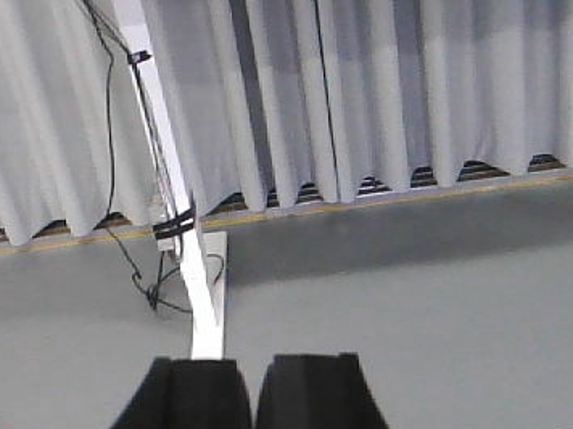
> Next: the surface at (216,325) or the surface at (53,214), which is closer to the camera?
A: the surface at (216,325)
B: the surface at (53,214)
A: the surface at (216,325)
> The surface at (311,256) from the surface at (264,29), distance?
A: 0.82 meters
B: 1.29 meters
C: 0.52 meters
C: 0.52 meters
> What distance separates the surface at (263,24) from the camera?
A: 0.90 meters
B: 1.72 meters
B: 1.72 meters
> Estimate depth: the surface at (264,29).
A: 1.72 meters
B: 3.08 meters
A: 1.72 meters
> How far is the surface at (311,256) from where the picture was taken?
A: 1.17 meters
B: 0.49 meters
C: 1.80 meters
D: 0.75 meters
C: 1.80 meters
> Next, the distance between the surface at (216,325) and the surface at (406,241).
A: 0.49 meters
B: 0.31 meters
A: 0.49 meters
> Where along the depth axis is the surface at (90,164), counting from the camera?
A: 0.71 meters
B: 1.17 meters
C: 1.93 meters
C: 1.93 meters
